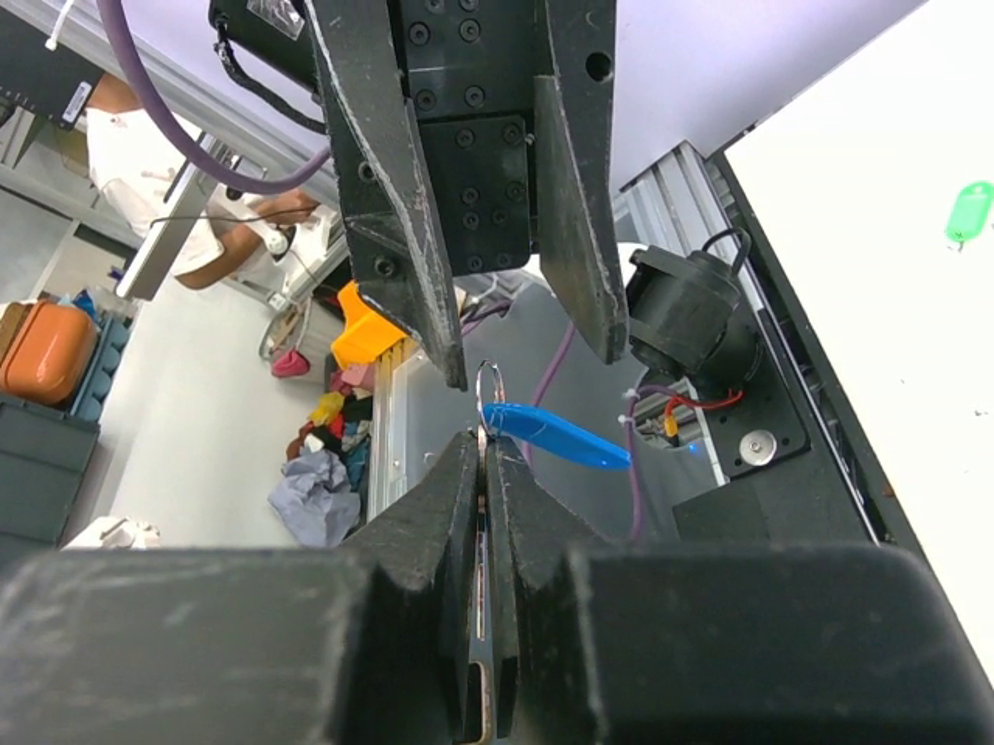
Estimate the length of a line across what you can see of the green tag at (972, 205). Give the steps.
True size ≈ 5.3 cm
Endpoints: (957, 248), (982, 181)
Apparent size = √((982 - 957)² + (248 - 181)²) = 72 px
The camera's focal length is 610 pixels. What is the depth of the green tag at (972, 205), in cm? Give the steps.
Depth = focal length × true size / apparent size = 610 × 5.3 / 72 = 44.9 cm
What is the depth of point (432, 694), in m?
0.062
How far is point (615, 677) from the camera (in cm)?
3.1
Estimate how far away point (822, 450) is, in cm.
45.1
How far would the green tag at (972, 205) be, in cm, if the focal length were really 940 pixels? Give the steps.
Depth = focal length × true size / apparent size = 940 × 5.3 / 72 = 69.2 cm
